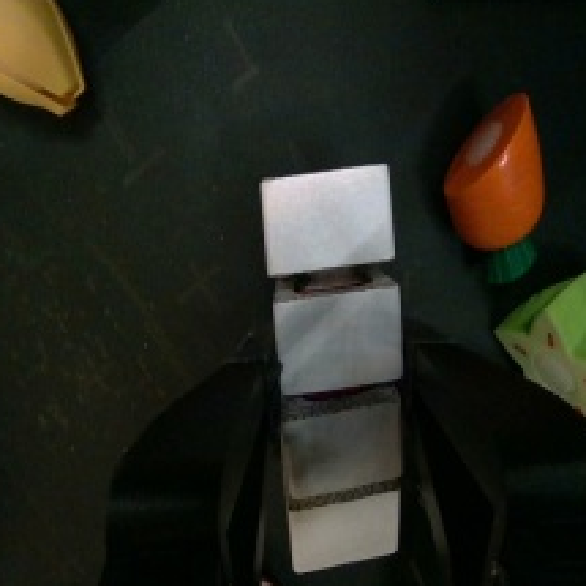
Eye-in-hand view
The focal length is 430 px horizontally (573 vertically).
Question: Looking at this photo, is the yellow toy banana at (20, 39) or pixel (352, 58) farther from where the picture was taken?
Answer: pixel (352, 58)

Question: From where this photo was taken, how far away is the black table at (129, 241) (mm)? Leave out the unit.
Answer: 155

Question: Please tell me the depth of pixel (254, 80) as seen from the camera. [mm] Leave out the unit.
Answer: 153

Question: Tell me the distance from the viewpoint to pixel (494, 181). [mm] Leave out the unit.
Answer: 140

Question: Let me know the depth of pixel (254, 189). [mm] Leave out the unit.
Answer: 157

